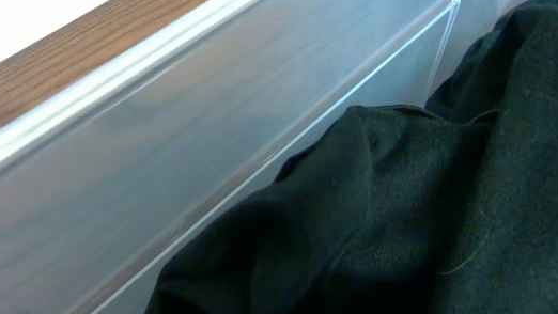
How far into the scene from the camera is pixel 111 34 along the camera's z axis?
25.0cm

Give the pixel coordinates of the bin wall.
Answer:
(145, 156)

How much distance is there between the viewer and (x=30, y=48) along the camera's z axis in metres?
0.25

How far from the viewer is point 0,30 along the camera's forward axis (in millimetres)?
230

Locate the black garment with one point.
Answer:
(414, 230)

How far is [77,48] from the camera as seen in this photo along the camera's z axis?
0.24 metres

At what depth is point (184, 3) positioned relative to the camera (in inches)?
10.35

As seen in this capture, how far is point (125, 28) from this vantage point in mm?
252

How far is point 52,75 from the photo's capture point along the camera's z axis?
233 mm
